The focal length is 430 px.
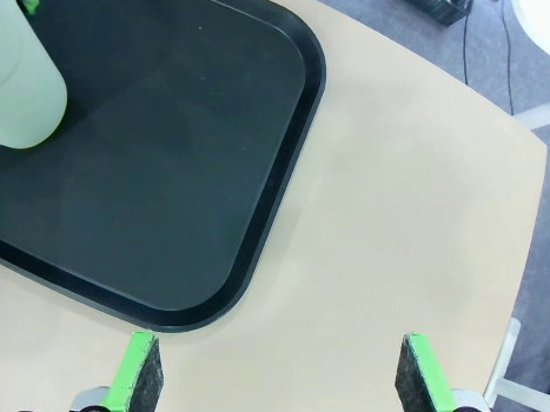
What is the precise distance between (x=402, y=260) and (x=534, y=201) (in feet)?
0.578

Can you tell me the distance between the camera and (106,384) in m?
0.281

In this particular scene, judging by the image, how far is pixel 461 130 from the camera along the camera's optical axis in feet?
1.212

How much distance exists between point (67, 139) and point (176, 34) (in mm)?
117

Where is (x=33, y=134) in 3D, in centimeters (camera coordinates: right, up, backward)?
(-16.7, 5.0, -25.9)

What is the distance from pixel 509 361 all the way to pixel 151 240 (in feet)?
5.065

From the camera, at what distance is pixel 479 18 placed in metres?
1.497

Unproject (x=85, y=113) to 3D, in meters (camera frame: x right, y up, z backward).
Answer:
(-0.142, 0.070, -0.292)

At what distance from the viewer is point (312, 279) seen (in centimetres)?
32.4

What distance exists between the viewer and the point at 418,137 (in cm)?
35.7

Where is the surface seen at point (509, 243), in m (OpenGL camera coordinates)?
(0.230, -0.035, -0.373)

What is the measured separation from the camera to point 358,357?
327 mm

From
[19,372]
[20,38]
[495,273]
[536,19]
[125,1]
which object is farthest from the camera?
[536,19]

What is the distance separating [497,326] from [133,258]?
1.098 ft

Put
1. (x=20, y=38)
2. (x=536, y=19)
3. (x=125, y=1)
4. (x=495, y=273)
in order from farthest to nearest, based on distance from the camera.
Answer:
(x=536, y=19), (x=495, y=273), (x=125, y=1), (x=20, y=38)

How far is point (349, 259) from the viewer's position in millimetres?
332

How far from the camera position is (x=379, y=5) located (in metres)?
1.394

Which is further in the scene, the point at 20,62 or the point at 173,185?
the point at 173,185

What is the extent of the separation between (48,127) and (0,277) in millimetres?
118

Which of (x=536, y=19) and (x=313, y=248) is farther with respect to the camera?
(x=536, y=19)

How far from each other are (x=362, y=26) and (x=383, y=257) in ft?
0.673

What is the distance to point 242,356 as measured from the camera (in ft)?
1.006

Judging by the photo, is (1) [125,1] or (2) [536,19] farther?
(2) [536,19]
